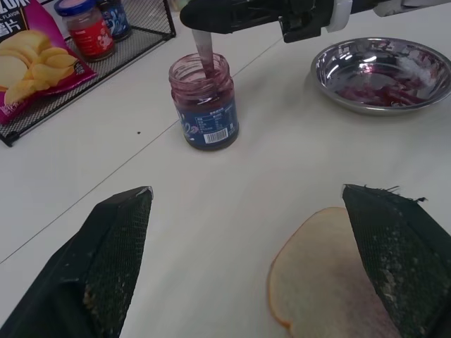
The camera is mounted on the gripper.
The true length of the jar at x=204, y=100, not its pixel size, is 0.090m.
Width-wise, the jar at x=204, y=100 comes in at 0.053m.
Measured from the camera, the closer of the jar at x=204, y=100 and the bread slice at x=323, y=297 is the bread slice.
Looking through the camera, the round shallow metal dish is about 0.317m away.
